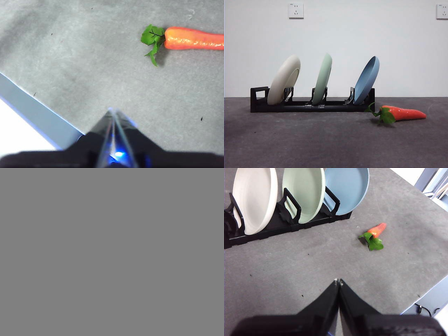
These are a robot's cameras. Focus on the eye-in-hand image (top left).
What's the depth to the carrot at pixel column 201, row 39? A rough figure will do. 31 cm
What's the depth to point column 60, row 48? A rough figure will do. 45 cm
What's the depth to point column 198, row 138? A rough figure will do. 29 cm
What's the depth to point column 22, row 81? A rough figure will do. 45 cm
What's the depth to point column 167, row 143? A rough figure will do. 31 cm
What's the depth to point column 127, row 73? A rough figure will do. 37 cm
